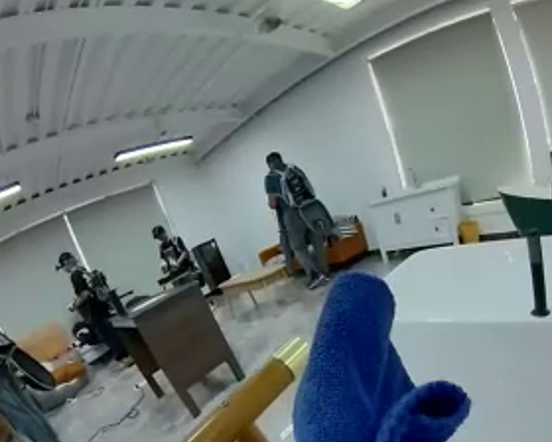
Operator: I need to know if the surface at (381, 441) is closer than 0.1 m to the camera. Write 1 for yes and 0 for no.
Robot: 1
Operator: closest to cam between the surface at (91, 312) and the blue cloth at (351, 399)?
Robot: blue cloth at (351, 399)
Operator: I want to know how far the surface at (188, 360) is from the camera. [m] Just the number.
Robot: 1.71
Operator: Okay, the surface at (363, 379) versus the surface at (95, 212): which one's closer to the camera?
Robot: surface at (363, 379)
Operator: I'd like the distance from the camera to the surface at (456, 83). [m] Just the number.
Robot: 3.06
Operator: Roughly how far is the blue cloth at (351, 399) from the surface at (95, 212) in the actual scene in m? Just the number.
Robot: 5.66
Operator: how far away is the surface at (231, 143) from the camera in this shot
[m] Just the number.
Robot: 5.36
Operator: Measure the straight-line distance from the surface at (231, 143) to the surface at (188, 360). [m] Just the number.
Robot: 4.23
